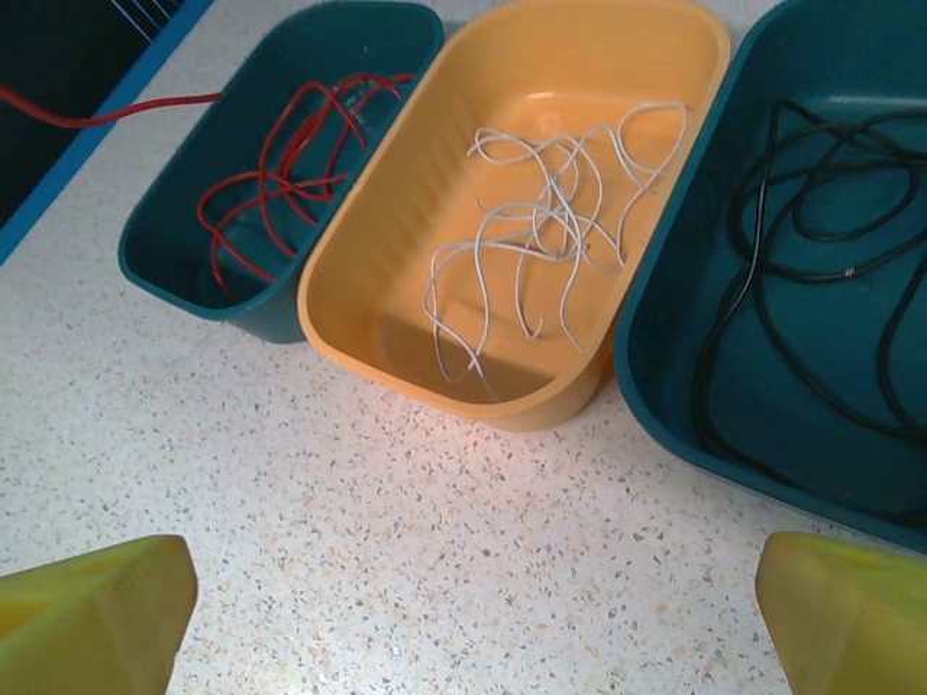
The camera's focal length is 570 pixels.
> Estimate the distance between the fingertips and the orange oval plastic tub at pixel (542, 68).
342 mm.
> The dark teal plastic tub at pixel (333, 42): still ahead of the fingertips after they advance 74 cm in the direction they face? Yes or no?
No.
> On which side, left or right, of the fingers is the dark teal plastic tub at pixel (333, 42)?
Left.
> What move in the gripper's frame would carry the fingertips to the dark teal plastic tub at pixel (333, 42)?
Left by 103 mm, then up by 95 mm, then forward by 416 mm.
